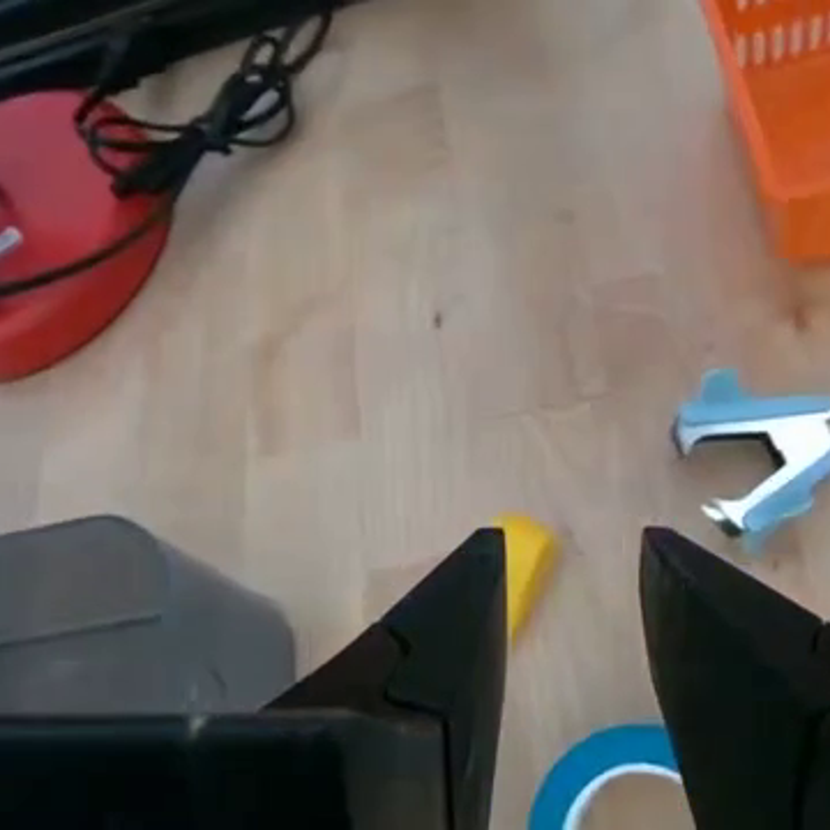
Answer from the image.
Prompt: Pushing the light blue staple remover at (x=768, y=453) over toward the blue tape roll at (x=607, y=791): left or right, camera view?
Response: Left

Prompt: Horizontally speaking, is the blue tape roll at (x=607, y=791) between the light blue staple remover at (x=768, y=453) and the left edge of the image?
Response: Yes

